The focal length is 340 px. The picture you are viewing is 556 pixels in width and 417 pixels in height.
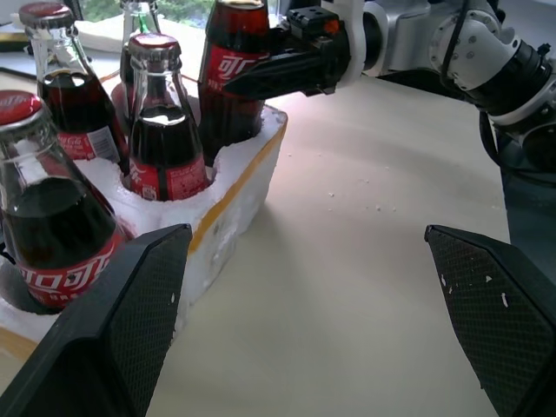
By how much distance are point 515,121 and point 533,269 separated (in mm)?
288

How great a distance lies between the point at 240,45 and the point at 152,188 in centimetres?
11.3

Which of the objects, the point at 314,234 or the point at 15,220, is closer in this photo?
the point at 15,220

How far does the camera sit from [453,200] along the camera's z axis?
40.7 cm

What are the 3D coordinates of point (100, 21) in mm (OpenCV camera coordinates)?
(-311, -331, 592)

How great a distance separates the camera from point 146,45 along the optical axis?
18.3 centimetres

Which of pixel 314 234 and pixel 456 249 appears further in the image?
pixel 314 234

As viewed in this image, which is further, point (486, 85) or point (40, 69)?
point (486, 85)

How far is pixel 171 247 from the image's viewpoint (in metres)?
0.09

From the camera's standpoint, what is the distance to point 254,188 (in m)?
0.30

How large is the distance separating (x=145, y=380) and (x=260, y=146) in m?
0.22

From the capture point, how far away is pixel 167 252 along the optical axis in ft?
0.28

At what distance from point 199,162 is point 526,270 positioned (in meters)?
0.20

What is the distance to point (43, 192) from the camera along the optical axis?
13.4 cm

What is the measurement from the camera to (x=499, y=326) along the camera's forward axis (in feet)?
0.23

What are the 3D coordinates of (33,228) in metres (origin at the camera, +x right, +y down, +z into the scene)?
(-0.099, 0.008, 0.138)

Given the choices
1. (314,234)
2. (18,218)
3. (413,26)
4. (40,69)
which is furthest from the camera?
(314,234)

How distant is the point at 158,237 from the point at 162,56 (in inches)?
5.56

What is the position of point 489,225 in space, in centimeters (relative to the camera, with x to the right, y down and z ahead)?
(23.7, 1.7, 38.0)

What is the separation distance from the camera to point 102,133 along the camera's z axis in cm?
24.7

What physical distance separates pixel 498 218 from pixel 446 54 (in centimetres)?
21.7

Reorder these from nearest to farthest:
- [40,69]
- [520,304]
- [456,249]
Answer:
1. [520,304]
2. [456,249]
3. [40,69]

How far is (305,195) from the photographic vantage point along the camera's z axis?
380 mm
